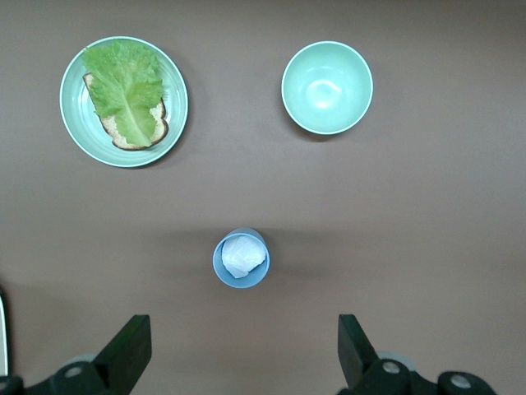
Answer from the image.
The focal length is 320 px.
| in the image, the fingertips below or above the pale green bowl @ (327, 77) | Below. |
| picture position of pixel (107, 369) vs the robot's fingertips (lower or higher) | Lower. |
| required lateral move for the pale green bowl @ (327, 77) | Right. |
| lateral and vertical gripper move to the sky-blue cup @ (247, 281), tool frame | 16 mm left, then 81 mm down. |
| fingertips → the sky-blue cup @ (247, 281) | 305 mm. |
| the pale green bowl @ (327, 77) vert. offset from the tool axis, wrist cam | 227 mm up. |
